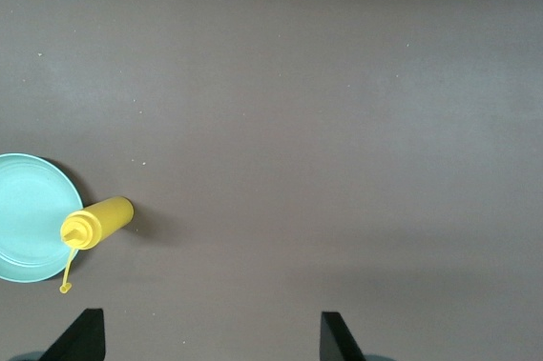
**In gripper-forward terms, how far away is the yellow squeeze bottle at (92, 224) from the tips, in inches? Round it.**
11

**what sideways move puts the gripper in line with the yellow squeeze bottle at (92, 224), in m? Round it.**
left 0.16

